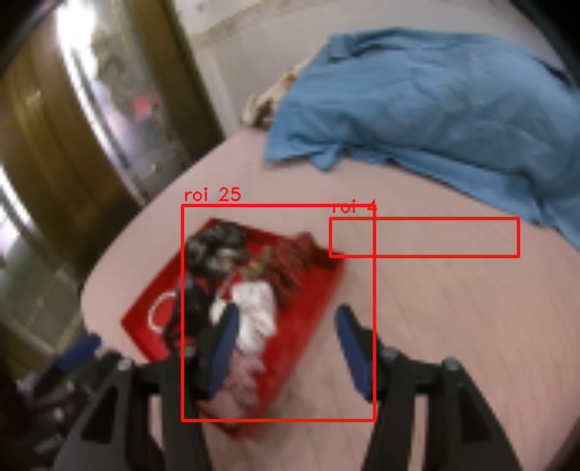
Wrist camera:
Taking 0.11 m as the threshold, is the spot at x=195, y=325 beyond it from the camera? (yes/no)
yes
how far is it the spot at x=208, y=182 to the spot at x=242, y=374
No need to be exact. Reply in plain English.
I'd say 0.49 m.
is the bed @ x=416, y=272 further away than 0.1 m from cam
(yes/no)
yes
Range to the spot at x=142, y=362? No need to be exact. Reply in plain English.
Looks like 0.24 m.
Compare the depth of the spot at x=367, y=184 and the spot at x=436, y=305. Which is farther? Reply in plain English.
That's the spot at x=367, y=184.
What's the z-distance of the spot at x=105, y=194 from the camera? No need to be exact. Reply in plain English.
0.68 m or so.
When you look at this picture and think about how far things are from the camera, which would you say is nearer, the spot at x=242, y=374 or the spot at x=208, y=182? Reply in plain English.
The spot at x=242, y=374, by the look of it.
